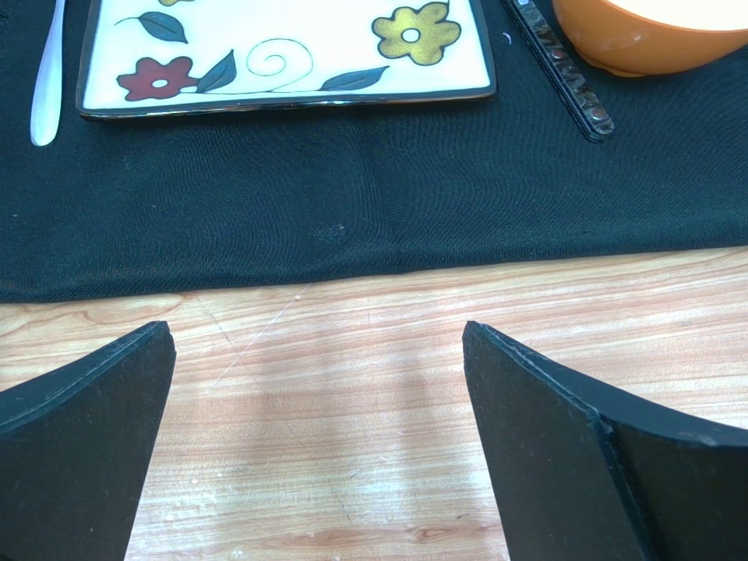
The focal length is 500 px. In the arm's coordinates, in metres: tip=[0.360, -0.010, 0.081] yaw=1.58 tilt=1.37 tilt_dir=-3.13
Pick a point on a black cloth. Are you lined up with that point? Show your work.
Black cloth: at (303, 195)
Where the gripper would land, going straight down: (320, 397)
Error right in the image ≈ -0.008 m
Error up in the image ≈ 0.090 m
Image right, in the arm's axes = (cos(yaw), sin(yaw)) = (cos(1.58), sin(1.58)) = (-0.009, 1.000)
Image up, in the arm's axes = (-sin(yaw), cos(yaw)) = (-1.000, -0.009)
Move = error right × image right + error up × image up = -0.008 × (-0.009, 1.000) + 0.090 × (-1.000, -0.009) = (-0.090, -0.009) m
Target = tip + move = (0.360, -0.010) + (-0.090, -0.009) = (0.270, -0.019) m
Length of the move = √((-0.090)² + (-0.009)²) = 0.090 m
Lined up (within 0.02 m)? 0.090 ≥ 0.02, so no
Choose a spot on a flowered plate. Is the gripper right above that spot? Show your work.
Flowered plate: at (181, 55)
Where the gripper would land, going straight down: (320, 397)
Error right in the image ≈ -0.075 m
Error up in the image ≈ 0.180 m
Image right, in the arm's axes = (cos(yaw), sin(yaw)) = (cos(1.58), sin(1.58)) = (-0.009, 1.000)
Image up, in the arm's axes = (-sin(yaw), cos(yaw)) = (-1.000, -0.009)
Move = error right × image right + error up × image up = -0.075 × (-0.009, 1.000) + 0.180 × (-1.000, -0.009) = (-0.179, -0.077) m
Target = tip + move = (0.360, -0.010) + (-0.179, -0.077) = (0.181, -0.087) m
Length of the move = √((-0.179)² + (-0.077)²) = 0.195 m
Lined up (within 0.02 m)? 0.195 ≥ 0.02, so no
